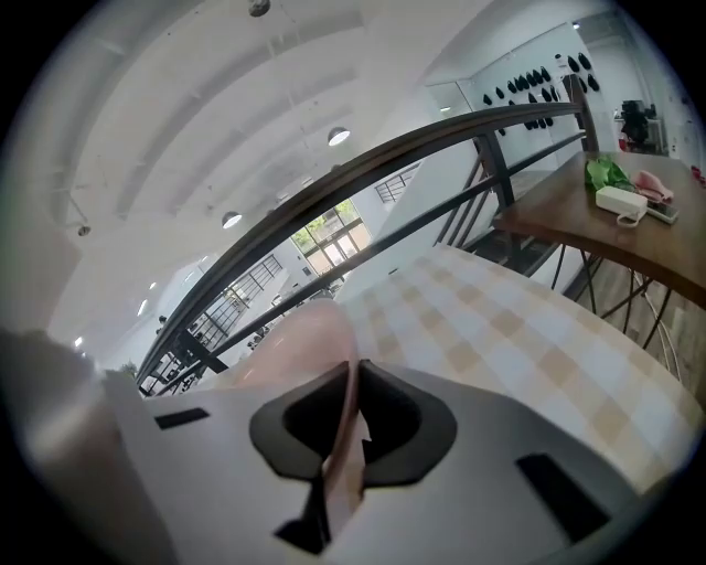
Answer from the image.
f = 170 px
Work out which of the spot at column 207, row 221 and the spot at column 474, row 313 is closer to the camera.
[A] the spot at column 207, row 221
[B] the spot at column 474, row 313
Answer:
[B] the spot at column 474, row 313
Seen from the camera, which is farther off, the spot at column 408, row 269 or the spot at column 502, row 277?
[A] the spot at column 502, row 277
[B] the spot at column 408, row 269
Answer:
[B] the spot at column 408, row 269
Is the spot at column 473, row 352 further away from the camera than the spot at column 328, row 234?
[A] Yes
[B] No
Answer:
[B] No
